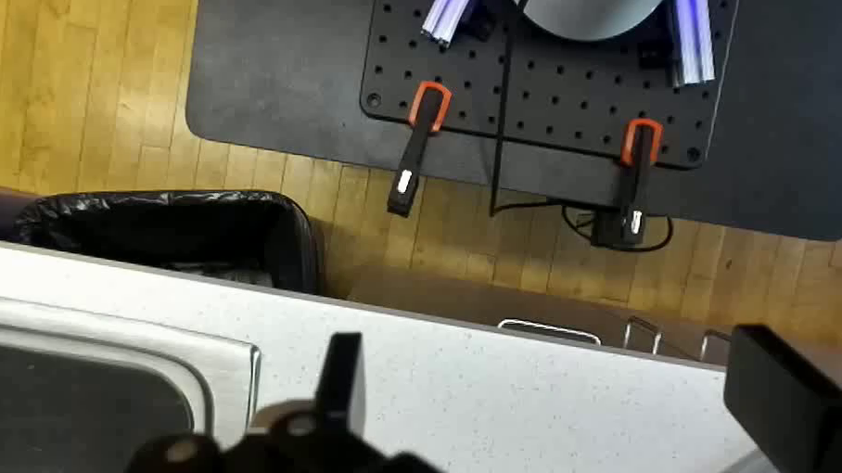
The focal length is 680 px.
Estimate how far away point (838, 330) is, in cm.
147.0
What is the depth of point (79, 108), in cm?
133.1
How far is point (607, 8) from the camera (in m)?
0.50
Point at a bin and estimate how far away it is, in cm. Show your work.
Position in the image: (191, 231)
Edge pixels: (37, 199), (316, 247)
Apparent size = √((316 − 37)² + (247 − 199)²) = 283 px
Actual size ≈ 35.8 cm
Depth = focal length × actual size / apparent size = 680 × 35.8 / 283 = 86.0 cm
